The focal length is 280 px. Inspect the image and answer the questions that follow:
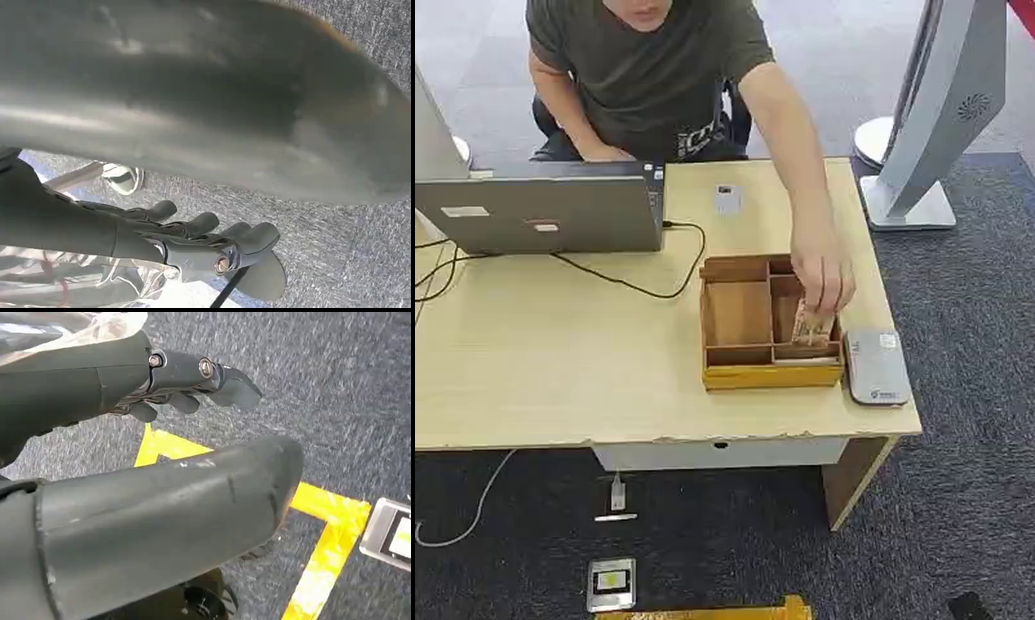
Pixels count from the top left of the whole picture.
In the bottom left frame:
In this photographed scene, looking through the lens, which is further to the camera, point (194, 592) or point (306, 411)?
point (306, 411)

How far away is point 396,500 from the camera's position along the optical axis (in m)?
0.59

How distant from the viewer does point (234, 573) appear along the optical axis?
69.3cm

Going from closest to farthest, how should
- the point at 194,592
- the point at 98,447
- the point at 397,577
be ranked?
the point at 194,592 → the point at 397,577 → the point at 98,447

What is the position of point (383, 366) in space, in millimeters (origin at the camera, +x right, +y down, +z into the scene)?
(370, -207, 609)

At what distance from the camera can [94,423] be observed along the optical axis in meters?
0.84

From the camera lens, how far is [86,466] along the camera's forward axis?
2.726 feet

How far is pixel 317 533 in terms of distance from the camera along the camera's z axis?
25.11 inches

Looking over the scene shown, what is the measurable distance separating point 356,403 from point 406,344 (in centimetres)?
14.4

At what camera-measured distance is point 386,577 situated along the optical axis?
0.60 meters

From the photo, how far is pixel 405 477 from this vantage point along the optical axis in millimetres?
591

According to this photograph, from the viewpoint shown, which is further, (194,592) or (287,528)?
(287,528)

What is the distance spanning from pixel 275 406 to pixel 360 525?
31.8 centimetres

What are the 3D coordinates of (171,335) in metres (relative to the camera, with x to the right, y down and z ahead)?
(-0.097, -0.368, 0.776)

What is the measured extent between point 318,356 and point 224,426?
0.26 m

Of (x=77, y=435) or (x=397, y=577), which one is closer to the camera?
(x=397, y=577)

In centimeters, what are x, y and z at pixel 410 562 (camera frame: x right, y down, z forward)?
(40.6, 19.1, 58.1)

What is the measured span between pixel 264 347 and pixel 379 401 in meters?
0.28

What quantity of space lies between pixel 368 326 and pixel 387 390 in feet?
0.47

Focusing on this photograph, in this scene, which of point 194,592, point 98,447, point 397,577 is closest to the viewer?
point 194,592

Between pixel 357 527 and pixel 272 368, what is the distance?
1.327ft

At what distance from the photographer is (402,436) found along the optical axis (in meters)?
0.59

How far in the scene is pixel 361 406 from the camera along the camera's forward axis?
0.62 m
